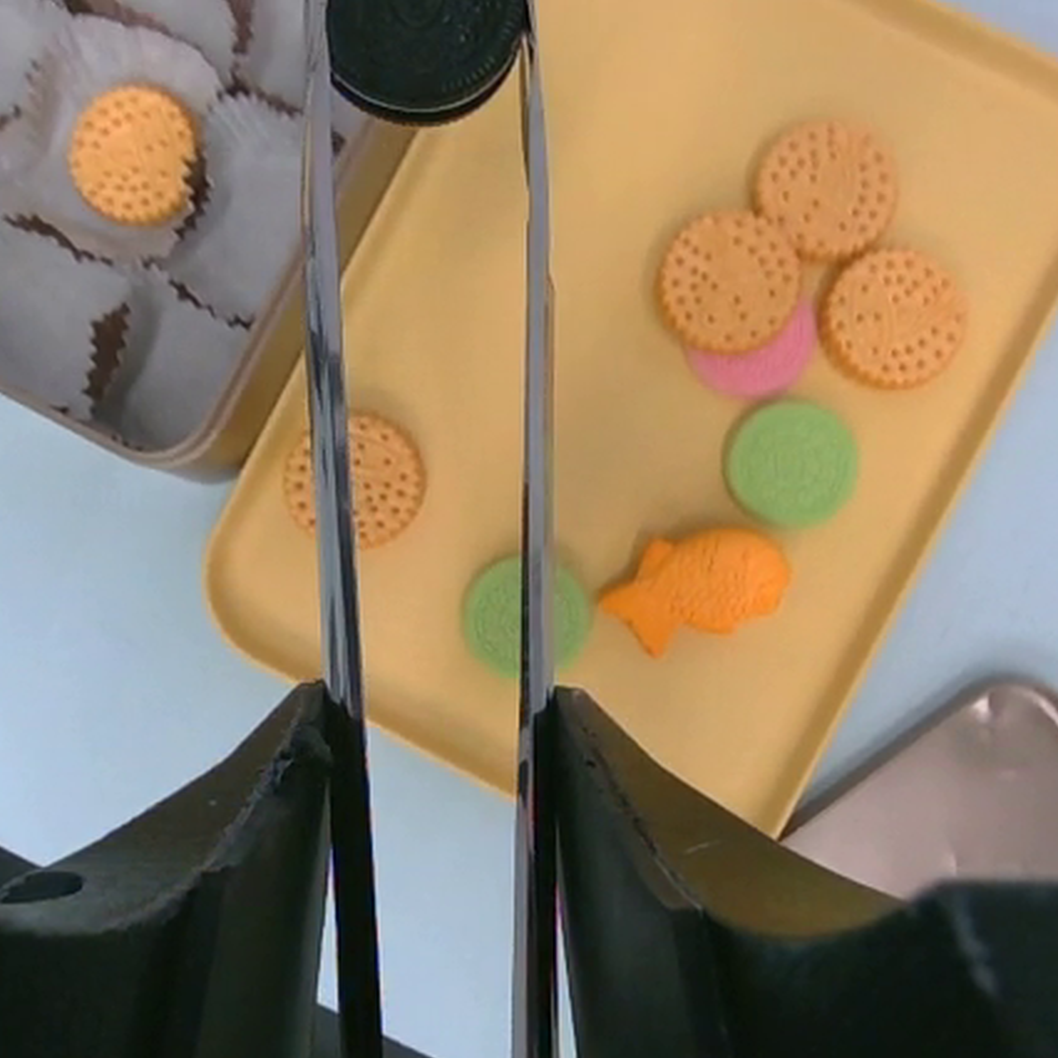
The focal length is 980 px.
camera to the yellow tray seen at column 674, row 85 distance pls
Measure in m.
Its depth is about 0.339 meters.
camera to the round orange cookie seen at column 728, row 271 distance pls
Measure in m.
Its depth is about 0.321 meters.
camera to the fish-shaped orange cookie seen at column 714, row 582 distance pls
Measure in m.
Its depth is about 0.323 meters.
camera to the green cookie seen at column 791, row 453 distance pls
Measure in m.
Its depth is about 0.330 meters.
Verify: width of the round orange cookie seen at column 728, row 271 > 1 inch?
yes
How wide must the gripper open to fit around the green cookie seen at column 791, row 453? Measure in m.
Around 0.044 meters, I'd say.
